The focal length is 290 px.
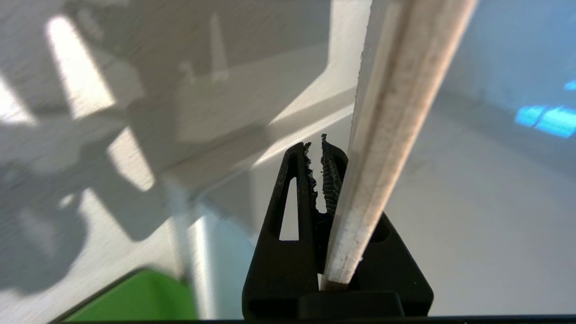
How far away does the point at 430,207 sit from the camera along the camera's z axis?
359 mm

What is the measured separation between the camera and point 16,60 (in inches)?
7.05

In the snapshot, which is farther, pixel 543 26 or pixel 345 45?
pixel 543 26

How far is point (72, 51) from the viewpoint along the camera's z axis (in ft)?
0.64

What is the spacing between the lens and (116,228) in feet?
0.95

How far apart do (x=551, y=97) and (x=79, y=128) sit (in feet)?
2.38

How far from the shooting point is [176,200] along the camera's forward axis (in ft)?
0.99

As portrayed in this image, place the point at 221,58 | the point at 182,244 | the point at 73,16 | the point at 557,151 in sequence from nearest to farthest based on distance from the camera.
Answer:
the point at 73,16 → the point at 221,58 → the point at 182,244 → the point at 557,151

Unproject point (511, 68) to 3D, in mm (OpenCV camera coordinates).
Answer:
(430, -183, 554)

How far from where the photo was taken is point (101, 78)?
21.4 centimetres

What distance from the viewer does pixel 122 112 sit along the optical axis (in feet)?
0.78

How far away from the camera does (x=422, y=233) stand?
32.4cm

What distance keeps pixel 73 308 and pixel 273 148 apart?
0.27m

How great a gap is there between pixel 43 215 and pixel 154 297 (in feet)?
0.60

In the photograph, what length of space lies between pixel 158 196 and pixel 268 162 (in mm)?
127

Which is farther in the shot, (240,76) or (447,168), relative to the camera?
(447,168)

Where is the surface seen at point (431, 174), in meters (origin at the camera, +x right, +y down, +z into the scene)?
(0.202, 0.015, 0.409)

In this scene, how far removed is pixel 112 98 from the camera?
0.23m

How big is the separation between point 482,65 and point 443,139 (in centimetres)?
23.0

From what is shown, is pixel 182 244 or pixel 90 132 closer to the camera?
pixel 90 132

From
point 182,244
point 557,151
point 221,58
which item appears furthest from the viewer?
point 557,151

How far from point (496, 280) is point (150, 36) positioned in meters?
0.39

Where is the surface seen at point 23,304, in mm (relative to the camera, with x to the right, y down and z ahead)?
(-229, 122, 249)
